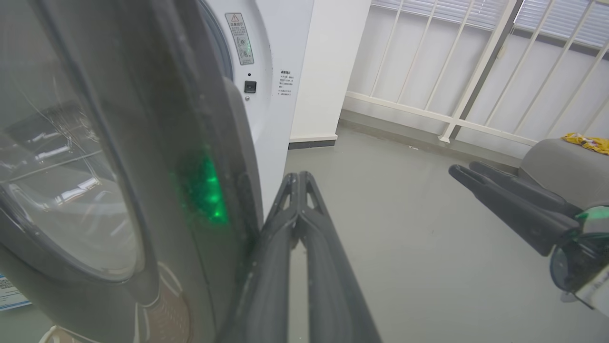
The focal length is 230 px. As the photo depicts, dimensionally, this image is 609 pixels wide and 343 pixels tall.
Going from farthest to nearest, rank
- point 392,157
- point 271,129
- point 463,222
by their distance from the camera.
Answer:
point 392,157
point 463,222
point 271,129

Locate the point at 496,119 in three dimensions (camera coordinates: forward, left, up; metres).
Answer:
(1.580, -1.359, 0.315)

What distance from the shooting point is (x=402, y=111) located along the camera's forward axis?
71.23 inches

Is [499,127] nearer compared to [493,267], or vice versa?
[493,267]

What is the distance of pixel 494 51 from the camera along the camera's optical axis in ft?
4.587

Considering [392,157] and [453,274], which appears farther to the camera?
[392,157]

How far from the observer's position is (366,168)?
128.5 centimetres

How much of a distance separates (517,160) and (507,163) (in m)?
0.135

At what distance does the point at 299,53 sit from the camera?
435mm

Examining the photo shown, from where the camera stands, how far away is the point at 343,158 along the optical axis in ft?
4.384

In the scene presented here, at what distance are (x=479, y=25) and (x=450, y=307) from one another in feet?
5.261

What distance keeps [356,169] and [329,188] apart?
0.277 m

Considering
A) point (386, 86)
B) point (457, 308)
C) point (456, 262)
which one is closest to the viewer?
point (457, 308)

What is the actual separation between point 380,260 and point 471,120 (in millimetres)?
1464

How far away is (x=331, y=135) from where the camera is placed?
4.592 ft

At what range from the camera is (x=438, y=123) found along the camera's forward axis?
1749 mm

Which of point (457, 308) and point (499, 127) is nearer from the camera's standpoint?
point (457, 308)

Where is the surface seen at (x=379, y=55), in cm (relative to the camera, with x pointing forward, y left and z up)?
(170.9, -57.4, 80.7)

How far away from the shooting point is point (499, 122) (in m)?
1.580

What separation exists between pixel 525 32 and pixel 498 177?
178.1 cm

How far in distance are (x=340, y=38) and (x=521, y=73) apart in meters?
1.246

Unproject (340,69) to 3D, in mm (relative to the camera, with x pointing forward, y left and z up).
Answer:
(1189, -195, 487)

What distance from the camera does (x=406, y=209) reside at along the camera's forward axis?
3.359ft
